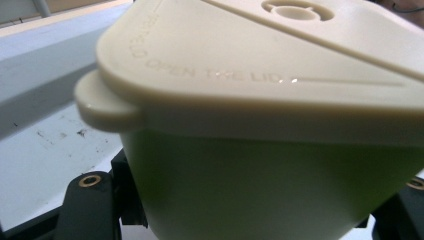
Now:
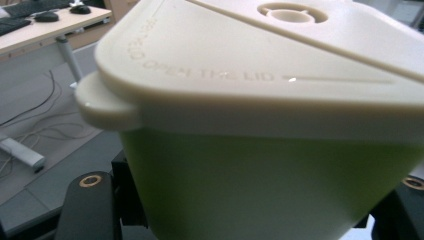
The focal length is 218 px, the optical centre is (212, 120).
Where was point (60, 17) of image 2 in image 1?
out of view
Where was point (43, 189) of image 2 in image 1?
out of view
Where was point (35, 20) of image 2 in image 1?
out of view
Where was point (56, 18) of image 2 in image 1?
out of view
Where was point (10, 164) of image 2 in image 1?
out of view
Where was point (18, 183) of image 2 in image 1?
out of view
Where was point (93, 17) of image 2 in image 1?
out of view
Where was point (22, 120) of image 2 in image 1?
out of view
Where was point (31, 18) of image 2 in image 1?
out of view
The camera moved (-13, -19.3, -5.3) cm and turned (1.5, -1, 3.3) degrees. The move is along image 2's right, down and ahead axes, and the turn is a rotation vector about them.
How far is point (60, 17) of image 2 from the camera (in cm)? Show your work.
In image 1: out of view, so can't triangulate
Estimated depth ≈ 107.3 cm
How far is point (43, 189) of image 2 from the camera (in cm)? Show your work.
In image 1: out of view, so can't triangulate
Estimated depth ≈ 18.6 cm
